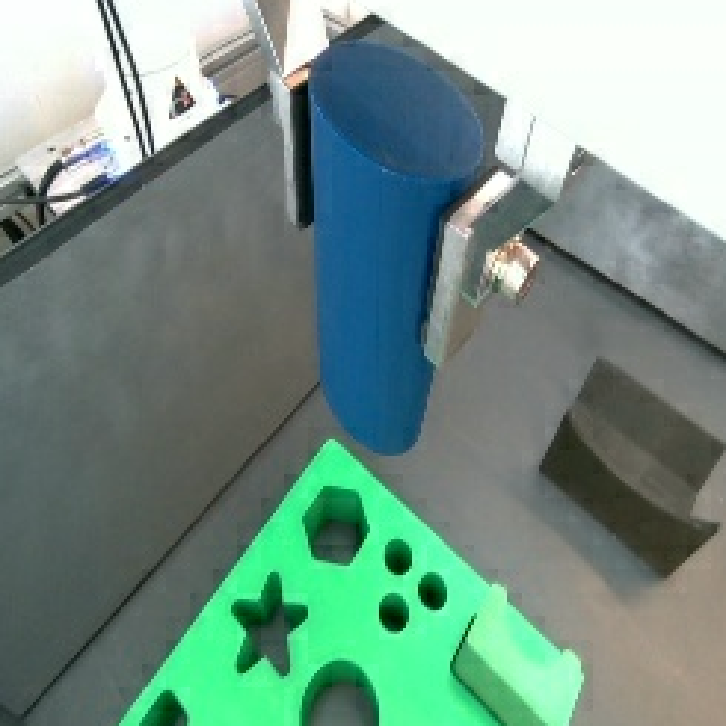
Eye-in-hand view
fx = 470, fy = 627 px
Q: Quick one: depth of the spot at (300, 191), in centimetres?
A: 15.0 cm.
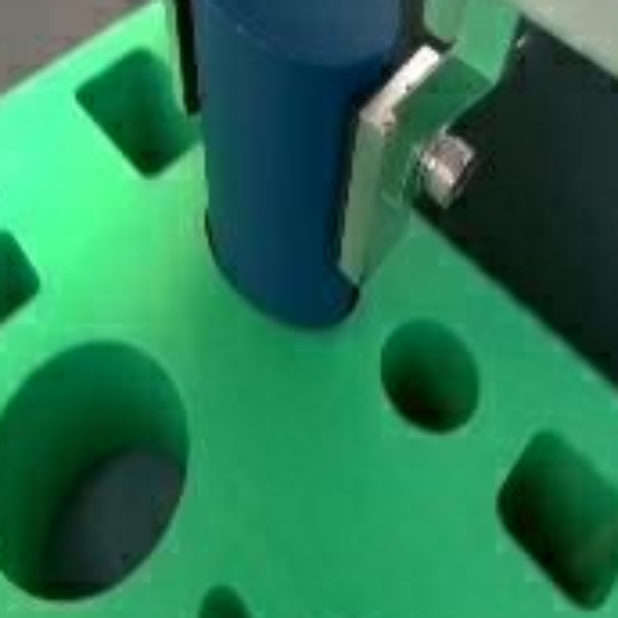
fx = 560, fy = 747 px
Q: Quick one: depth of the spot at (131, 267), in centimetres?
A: 16.7 cm.
